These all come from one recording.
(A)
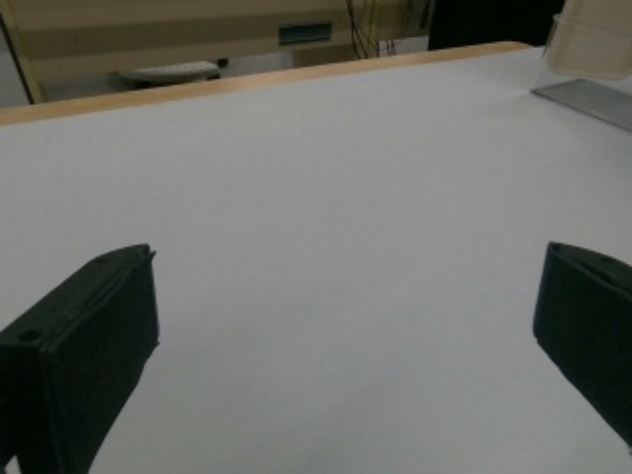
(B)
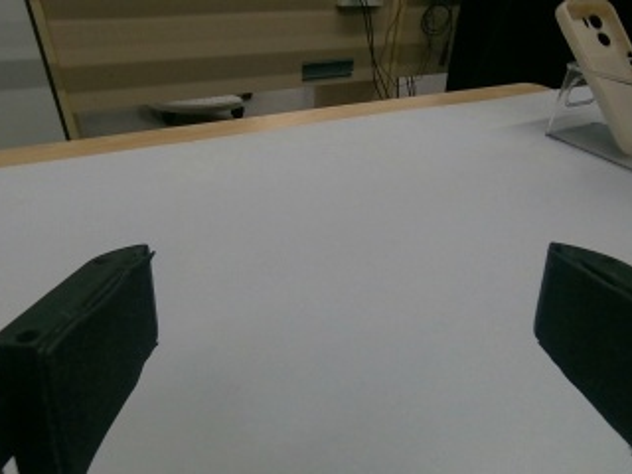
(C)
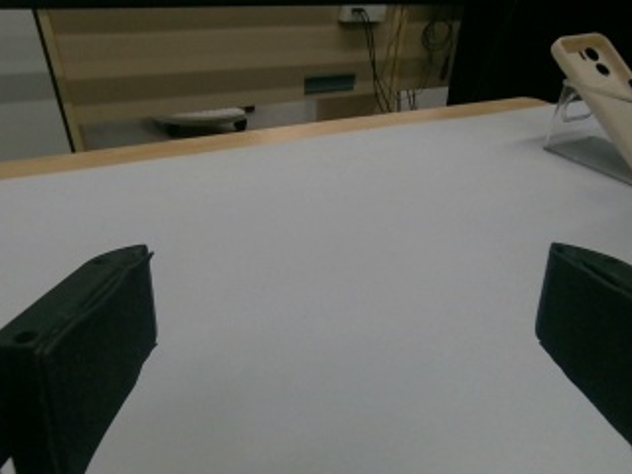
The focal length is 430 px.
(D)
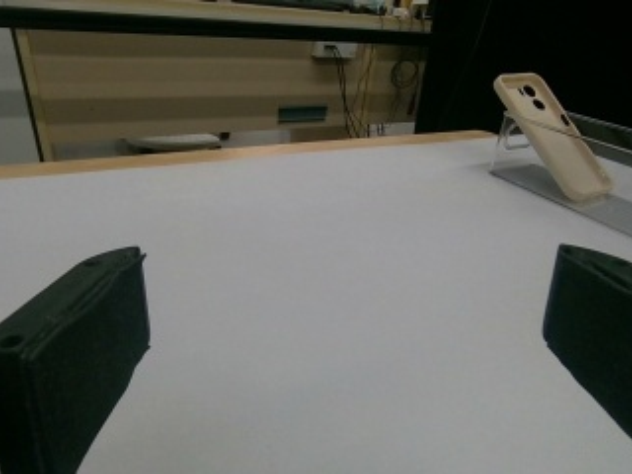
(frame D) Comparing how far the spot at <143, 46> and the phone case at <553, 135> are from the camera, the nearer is the phone case at <553, 135>.
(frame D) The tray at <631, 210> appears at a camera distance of 45 centimeters.
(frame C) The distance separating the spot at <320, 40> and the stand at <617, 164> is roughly 128 centimeters.
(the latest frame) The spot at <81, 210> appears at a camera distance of 34 centimeters.
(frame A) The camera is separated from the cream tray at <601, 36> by 40 centimeters.
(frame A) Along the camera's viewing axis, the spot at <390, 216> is 27 centimeters out.
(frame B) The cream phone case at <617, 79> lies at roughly 41 centimeters from the camera.
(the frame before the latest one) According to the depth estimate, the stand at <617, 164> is 44 centimeters from the camera.
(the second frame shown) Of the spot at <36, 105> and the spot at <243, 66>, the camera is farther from the spot at <243, 66>.
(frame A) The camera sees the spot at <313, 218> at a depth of 26 centimeters.
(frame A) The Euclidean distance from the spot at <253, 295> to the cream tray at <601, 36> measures 41 centimeters.
